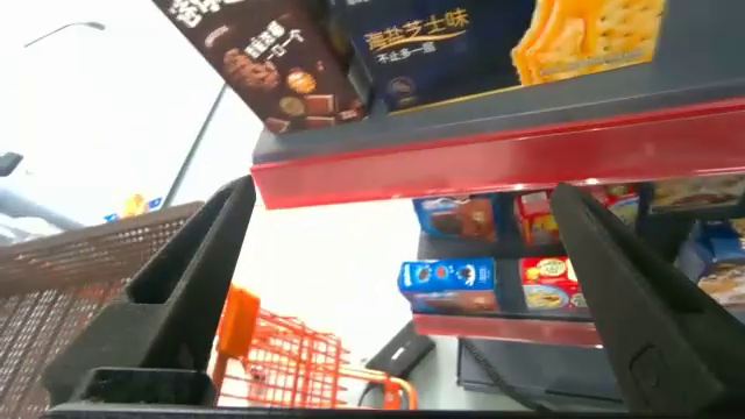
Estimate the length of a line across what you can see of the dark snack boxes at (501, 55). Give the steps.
Actual size ≈ 14.7 cm
Edges: (360, 55), (652, 55)
Apparent size = 652 − 360 = 292 px
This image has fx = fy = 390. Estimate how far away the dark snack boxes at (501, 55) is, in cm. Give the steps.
Depth = focal length × actual size / apparent size = 390 × 14.7 / 292 = 19.6 cm
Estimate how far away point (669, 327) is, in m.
0.073
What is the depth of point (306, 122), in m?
0.271
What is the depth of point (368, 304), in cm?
116.7
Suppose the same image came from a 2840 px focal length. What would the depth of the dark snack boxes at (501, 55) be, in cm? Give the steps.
Depth = focal length × actual size / apparent size = 2840 × 14.7 / 292 = 143.0 cm
